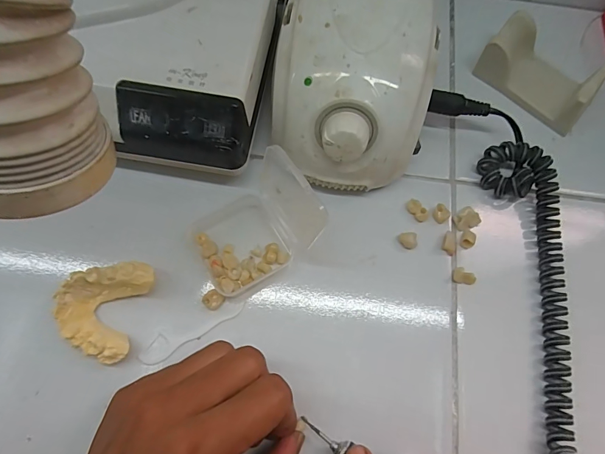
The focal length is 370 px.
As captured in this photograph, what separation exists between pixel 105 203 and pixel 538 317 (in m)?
0.499

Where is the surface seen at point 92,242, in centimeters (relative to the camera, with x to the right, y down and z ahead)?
(-28.3, 2.1, 49.7)

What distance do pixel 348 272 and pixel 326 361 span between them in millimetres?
60

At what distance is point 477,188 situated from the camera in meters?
0.279

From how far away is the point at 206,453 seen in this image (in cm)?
15.4

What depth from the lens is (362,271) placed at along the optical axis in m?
0.255

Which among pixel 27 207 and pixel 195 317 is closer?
pixel 27 207

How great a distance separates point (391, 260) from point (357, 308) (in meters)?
0.041

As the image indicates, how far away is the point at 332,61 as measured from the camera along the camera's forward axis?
215mm

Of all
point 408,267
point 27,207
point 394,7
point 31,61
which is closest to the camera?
point 31,61

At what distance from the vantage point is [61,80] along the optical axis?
12.5 centimetres

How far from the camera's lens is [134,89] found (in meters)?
0.212

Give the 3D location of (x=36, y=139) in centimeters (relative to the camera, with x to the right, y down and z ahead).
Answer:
(-8.9, -2.9, 12.3)

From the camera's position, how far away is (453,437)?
0.225 meters

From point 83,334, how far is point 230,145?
0.474 ft

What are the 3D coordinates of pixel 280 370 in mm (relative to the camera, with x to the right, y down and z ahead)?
(-14, 90, 233)

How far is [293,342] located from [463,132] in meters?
0.207

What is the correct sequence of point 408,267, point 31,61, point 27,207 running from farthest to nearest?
point 408,267, point 27,207, point 31,61

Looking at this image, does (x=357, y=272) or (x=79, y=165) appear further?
(x=357, y=272)

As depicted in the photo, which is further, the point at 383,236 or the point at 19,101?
the point at 383,236

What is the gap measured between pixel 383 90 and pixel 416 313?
0.143m

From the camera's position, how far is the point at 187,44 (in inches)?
8.73

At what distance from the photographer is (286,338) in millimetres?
239
